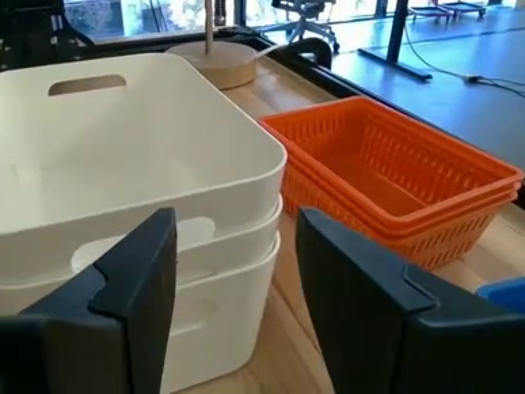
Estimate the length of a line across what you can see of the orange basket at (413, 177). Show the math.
Real size: about 15.7 cm
Edges: (271, 117), (467, 210)
Size in the image = sqrt((467 - 271)^2 + (210 - 117)^2) = 217 px
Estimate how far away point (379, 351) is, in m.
0.068
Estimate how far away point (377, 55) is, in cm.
361.1
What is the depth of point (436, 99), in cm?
297.2
